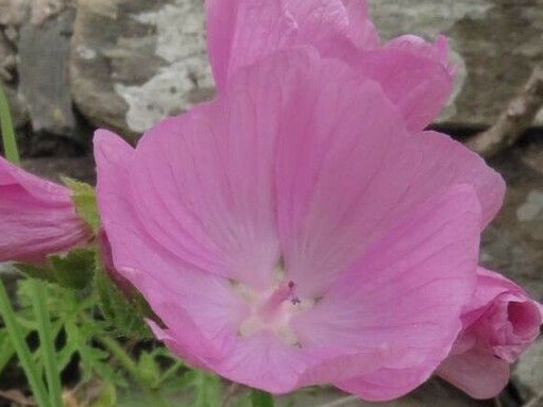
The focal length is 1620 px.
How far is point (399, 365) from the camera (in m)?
0.191
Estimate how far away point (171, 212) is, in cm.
20.2
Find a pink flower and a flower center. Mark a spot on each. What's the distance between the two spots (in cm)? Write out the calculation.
Pink flower: at (299, 230), depth ≈ 21.5 cm
Flower center: at (272, 310), depth ≈ 21.6 cm
Difference in the image plane ≈ 1.1 cm
Depth difference = 21.6 - 21.5 = 0.1 cm
Straight-line distance = √(difference in the image plane² + depth difference²) = √(1.1² + 0.1²) = 1.1 cm
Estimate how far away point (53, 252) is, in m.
0.208
